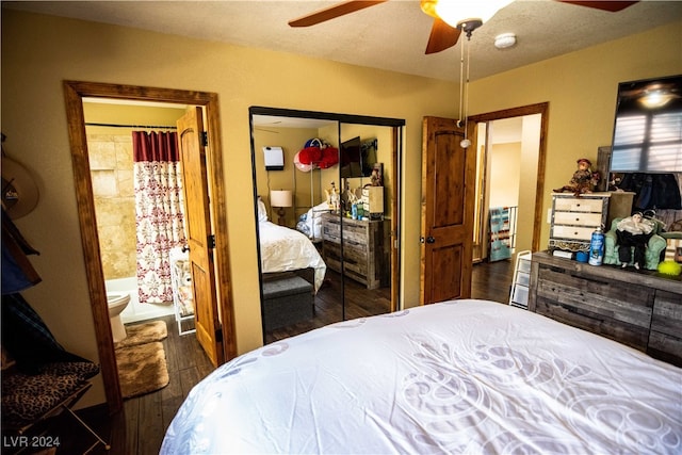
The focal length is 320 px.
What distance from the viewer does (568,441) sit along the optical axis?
0.88 meters

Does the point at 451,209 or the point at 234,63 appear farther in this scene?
the point at 451,209

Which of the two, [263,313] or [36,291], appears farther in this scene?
[263,313]

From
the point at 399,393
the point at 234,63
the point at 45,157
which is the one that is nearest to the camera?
the point at 399,393

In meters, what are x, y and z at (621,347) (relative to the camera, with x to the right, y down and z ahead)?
(1.16, 0.50, 1.33)

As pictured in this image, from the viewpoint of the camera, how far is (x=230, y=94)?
2307 millimetres

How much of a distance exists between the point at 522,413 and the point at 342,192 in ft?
7.90

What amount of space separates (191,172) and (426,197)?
6.87 ft

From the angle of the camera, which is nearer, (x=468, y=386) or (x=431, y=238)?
(x=468, y=386)

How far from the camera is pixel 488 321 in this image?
1593mm

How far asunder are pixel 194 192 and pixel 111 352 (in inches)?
49.0

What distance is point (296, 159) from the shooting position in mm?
2900

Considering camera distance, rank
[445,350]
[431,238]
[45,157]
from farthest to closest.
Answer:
[431,238] > [45,157] > [445,350]

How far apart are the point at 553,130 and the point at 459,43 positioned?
115 cm

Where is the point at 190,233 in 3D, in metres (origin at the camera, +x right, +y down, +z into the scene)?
(-1.36, 0.06, 2.92)

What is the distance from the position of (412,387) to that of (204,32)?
7.63 ft

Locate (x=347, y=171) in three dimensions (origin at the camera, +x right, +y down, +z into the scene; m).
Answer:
(0.07, -0.55, 3.17)

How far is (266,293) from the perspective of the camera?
2814 millimetres

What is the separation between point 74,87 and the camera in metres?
1.88

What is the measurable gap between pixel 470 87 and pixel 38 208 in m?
3.68

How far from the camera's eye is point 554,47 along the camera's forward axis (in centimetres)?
243

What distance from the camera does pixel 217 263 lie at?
2.40m

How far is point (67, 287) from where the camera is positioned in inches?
78.0
